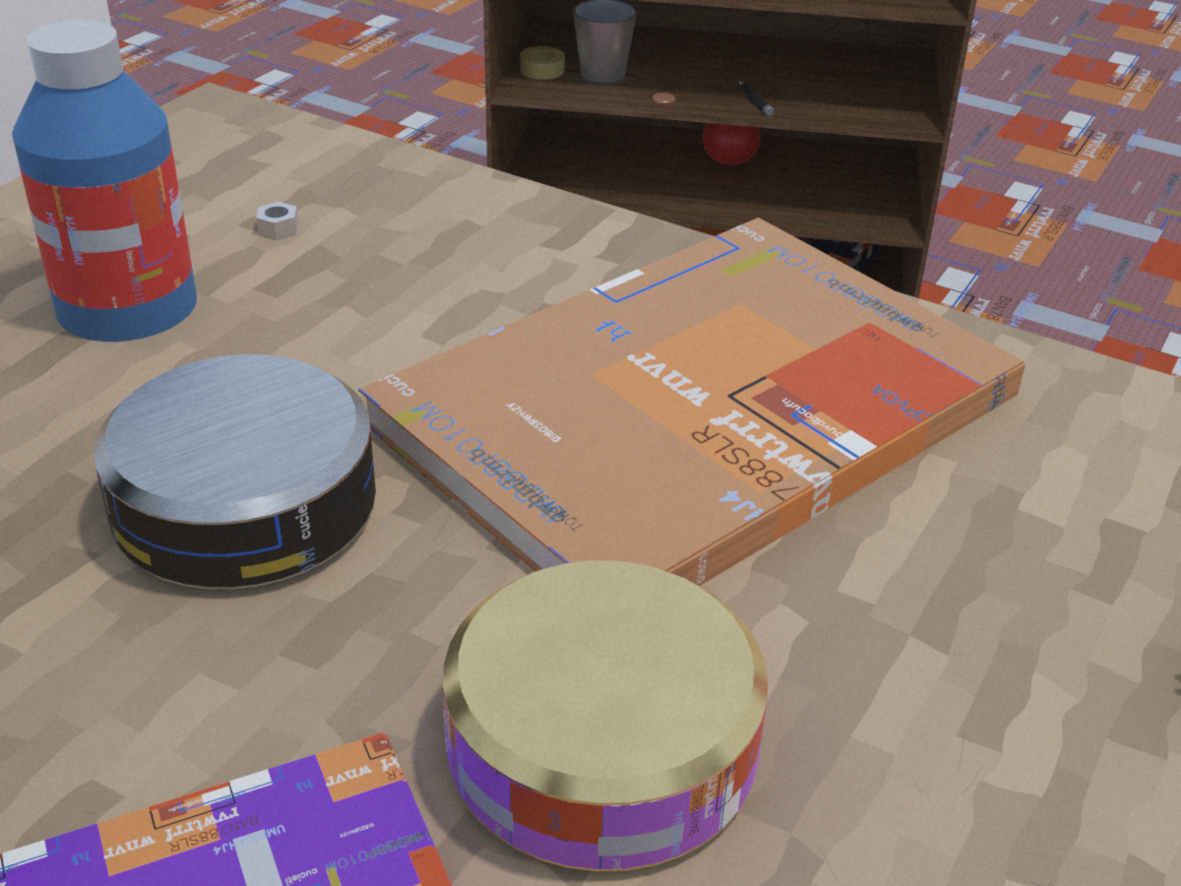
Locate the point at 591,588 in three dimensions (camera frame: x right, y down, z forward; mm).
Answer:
(0, 40, 392)

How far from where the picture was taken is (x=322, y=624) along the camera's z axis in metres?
0.43

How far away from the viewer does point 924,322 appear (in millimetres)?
541

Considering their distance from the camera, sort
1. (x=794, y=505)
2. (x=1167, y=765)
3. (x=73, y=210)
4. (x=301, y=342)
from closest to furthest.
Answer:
(x=1167, y=765) → (x=794, y=505) → (x=73, y=210) → (x=301, y=342)

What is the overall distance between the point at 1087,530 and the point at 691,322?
161 mm

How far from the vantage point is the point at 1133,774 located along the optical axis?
0.39 m

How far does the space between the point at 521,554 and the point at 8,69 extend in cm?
43.9

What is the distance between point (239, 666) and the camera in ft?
1.36

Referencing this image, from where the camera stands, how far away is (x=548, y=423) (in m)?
0.48

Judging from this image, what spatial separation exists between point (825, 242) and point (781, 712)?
4.970 ft

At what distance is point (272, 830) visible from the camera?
0.36 m

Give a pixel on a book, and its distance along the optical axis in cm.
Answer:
(689, 406), 49.5 cm

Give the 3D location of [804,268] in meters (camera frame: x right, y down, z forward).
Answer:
(0.086, -0.070, 0.570)

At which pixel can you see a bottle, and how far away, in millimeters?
[101, 189], 505 millimeters

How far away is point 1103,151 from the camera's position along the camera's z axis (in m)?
2.49

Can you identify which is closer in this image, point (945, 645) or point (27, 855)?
point (27, 855)

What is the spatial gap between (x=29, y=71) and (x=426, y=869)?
539mm

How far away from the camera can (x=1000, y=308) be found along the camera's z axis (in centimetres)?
207.7

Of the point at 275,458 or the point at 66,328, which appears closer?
the point at 275,458
